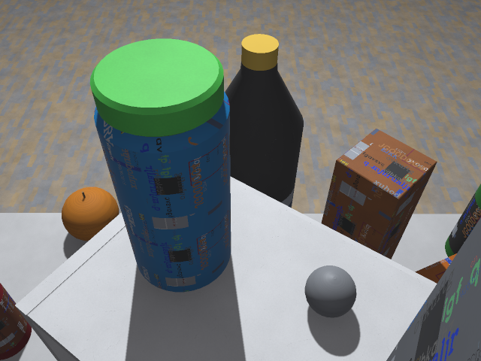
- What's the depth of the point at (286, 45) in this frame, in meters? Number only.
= 2.155
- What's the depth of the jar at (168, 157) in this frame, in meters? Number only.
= 0.183
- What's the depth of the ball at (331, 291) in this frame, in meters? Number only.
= 0.242
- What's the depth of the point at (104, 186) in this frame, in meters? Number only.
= 1.498
